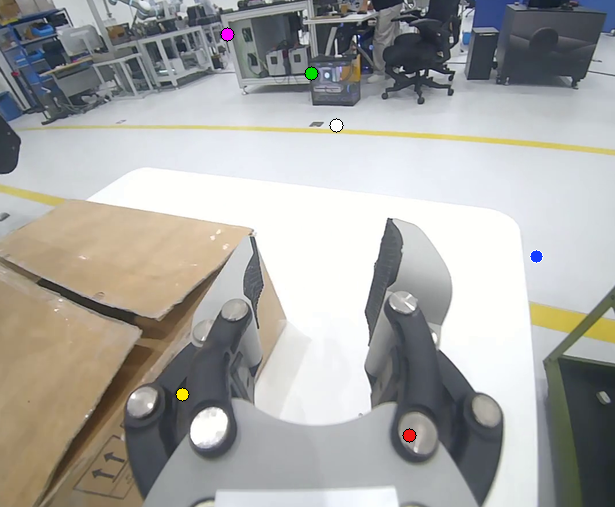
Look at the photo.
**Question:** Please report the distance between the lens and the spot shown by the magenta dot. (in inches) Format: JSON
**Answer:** {"estimate_in": 122.1}

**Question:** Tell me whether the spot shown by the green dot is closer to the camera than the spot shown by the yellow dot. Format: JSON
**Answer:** {"estimate": false}

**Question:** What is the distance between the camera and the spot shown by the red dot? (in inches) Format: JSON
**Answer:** {"estimate_in": 2.2}

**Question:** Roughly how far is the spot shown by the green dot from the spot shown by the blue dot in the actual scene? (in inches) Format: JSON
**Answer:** {"estimate_in": 101.6}

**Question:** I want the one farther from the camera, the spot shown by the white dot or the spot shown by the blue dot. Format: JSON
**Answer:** {"estimate": "spot shown by the white dot"}

